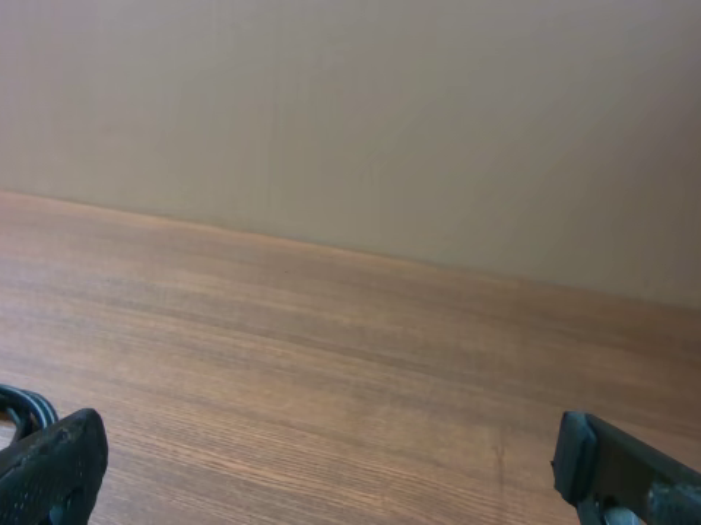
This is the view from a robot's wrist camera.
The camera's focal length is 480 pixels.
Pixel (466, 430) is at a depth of 360 millimeters.
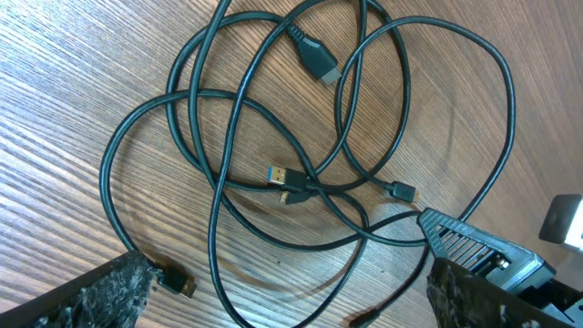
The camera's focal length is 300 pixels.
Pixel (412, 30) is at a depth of 264 millimeters.
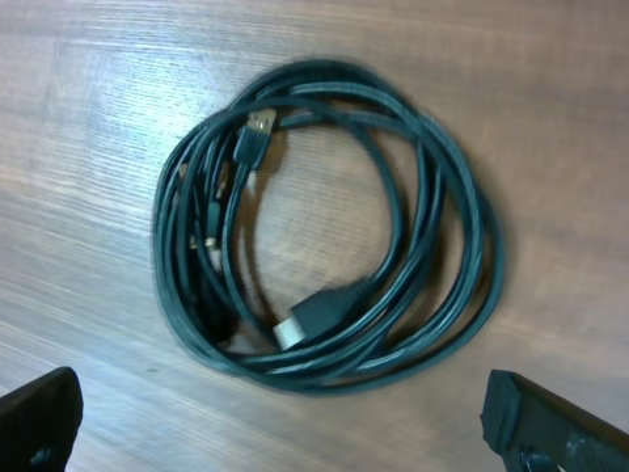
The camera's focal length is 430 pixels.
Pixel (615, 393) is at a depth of 183 millimeters.
